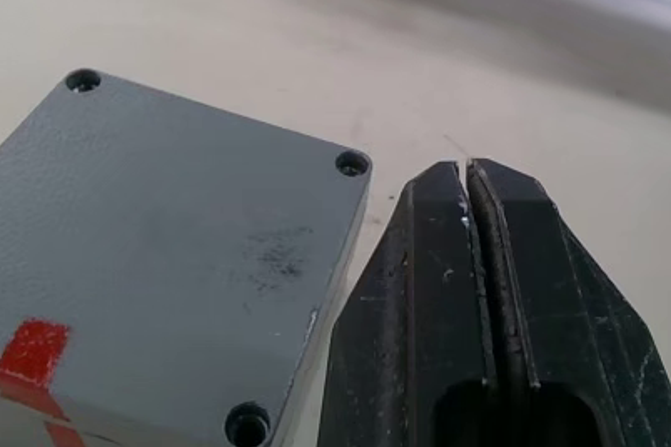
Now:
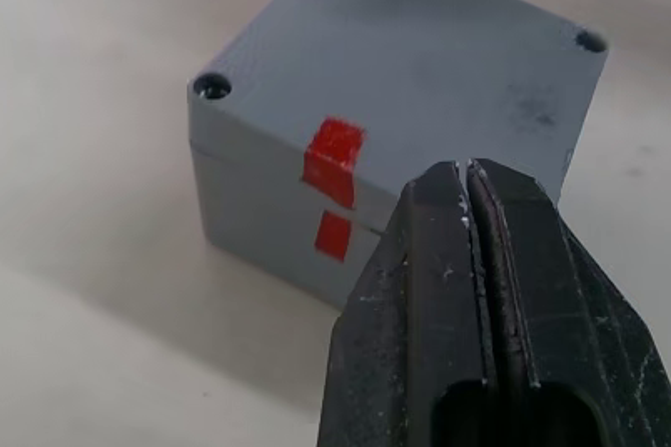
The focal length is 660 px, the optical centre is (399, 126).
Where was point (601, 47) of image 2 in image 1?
[363, 167]
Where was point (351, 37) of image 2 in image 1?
[68, 207]
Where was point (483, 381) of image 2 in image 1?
on the gripper
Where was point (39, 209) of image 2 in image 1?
out of view
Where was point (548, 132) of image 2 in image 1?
[293, 286]
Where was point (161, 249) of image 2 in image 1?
out of view
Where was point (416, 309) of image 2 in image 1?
on the gripper
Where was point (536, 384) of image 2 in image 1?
on the gripper
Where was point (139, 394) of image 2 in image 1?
out of view
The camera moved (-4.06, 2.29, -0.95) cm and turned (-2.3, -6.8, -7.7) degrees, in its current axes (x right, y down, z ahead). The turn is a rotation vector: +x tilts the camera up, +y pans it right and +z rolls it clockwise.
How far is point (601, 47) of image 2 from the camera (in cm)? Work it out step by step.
Match in image 1: (363, 167)
Lens distortion: small
Corrected for the turn = (363, 167) rotated by (2.3, 6.8, 7.7) degrees = (438, 141)
Shift in x = 438 - 601 = -163 px
Pixels from centre = 438 - 399 = 39 px
Depth = (focal length * move right - pixels from centre * move ahead) / shift = (660 * (-4.06) - 39 * (-0.95)) / (-163) = (-2679.6 - (-37.05)) / (-163) = -2642.55 / (-163) = 16.2 cm
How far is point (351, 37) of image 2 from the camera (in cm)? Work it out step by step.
Match in image 1: (68, 207)
Lens distortion: small
Corrected for the turn = (68, 207) rotated by (2.3, 6.8, 7.7) degrees = (156, 139)
Shift in x = 156 - 351 = -195 px
Pixels from centre = 156 - 399 = -243 px
Depth = (focal length * move right - pixels from centre * move ahead) / shift = (660 * (-4.06) - (-243) * (-0.95)) / (-195) = (-2679.6 - 230.85) / (-195) = -2910.45 / (-195) = 14.9 cm
